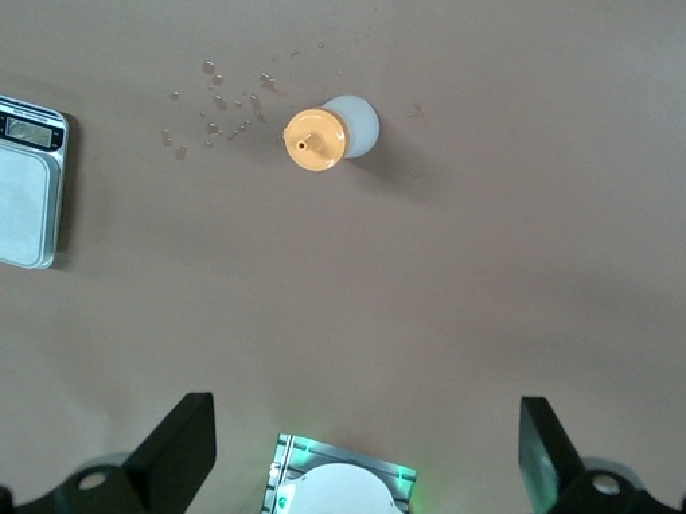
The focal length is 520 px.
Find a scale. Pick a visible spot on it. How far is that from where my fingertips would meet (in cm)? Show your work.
Where the fingertips would meet: at (371, 407), depth ≈ 16.4 cm
Scale: at (18, 135), depth ≈ 61.1 cm
Forward = object depth - fingertip depth = 61.1 - 16.4 = 44.7 cm
Right of the fingertips ≈ -44.8 cm
Down from the fingertips ≈ -15.8 cm
Total distance = √(forward² + right² + down²) = √(44.7² + (-44.8)² + (-15.8)²) = 65.2 cm
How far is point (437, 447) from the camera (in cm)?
69.7
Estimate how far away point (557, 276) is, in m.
0.627
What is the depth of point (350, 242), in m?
0.637
